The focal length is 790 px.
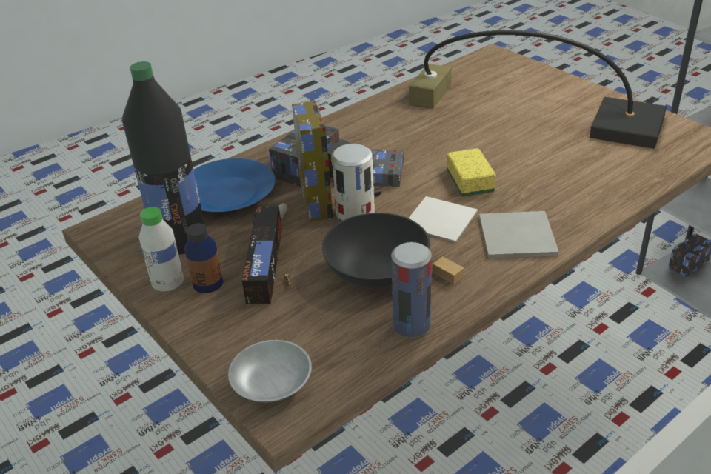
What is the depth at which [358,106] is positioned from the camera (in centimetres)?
165.2

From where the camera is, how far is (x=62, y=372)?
2.265m

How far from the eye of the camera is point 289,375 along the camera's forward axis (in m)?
1.050

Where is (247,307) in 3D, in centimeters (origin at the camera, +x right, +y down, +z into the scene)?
(-16.0, 10.5, 116.7)

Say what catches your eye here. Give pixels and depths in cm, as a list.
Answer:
- plate (232, 184): 143.0 cm
- box (262, 256): 118.7 cm

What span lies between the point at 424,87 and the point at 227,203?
19.49 inches

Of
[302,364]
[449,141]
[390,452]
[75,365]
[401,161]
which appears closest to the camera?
[302,364]

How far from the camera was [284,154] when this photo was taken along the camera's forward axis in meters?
1.395

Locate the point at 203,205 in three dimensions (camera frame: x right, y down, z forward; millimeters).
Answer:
(-265, -55, 1370)

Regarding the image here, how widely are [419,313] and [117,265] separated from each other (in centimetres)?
51.1

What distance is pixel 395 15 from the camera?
160.24 inches

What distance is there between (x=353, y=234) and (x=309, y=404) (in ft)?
1.088

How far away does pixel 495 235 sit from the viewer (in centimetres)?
126.3

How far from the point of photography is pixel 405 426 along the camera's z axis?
2.051 meters

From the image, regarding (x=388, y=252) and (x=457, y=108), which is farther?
(x=457, y=108)

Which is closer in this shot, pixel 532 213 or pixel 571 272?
pixel 532 213

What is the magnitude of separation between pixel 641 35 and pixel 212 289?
3.353 m

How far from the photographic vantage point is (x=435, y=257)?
48.81 inches
